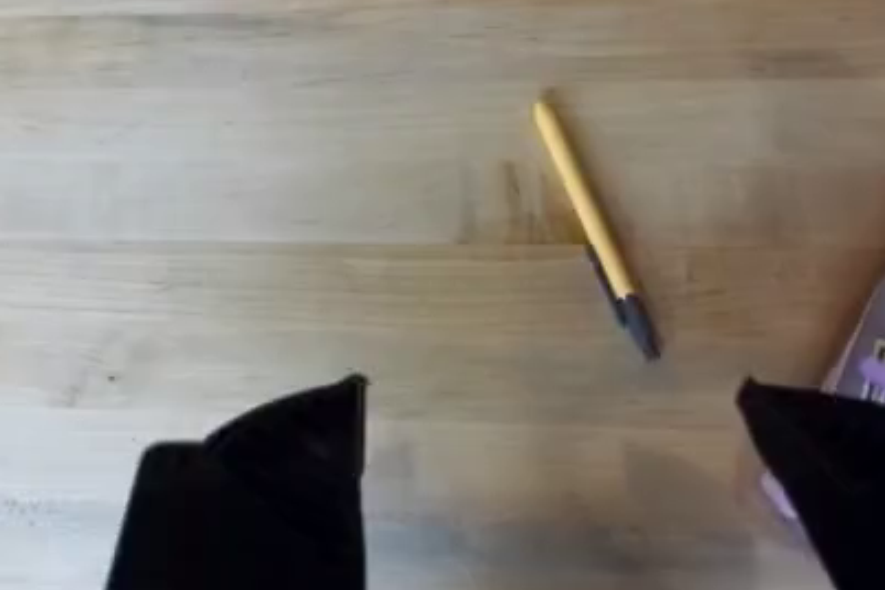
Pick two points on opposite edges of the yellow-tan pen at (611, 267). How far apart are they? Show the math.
Actual size ≈ 14.6 cm
Endpoints: (539, 102), (651, 359)
Size in pixels = √((651 - 539)² + (359 - 102)²) = 280 px
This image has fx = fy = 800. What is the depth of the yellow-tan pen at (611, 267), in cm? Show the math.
Distance = focal length · actual size / size in pixels = 800 · 14.6 / 280 = 41.7 cm
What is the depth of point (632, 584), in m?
0.373
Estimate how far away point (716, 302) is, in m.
0.397
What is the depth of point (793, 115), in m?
0.416
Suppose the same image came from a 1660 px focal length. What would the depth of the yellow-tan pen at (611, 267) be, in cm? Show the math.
Distance = focal length · actual size / size in pixels = 1660 · 14.6 / 280 = 86.6 cm
